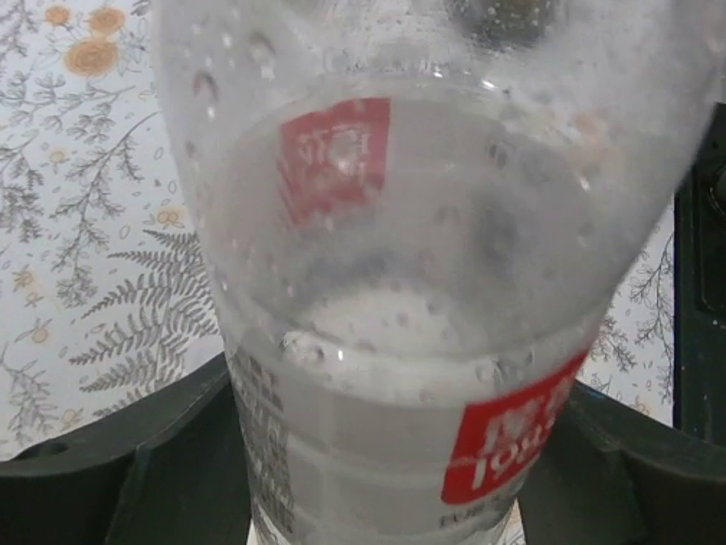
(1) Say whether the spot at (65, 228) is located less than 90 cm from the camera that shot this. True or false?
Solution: true
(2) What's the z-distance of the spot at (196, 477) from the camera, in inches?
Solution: 3.7 in.
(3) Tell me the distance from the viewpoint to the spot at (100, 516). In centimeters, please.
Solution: About 6.3 cm from the camera.
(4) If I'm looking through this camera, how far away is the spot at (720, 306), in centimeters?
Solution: The spot at (720, 306) sits about 38.3 cm away.
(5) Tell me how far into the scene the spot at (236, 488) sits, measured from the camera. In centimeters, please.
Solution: The depth is 11.7 cm.
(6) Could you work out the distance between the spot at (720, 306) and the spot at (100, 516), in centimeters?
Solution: ~42.6 cm
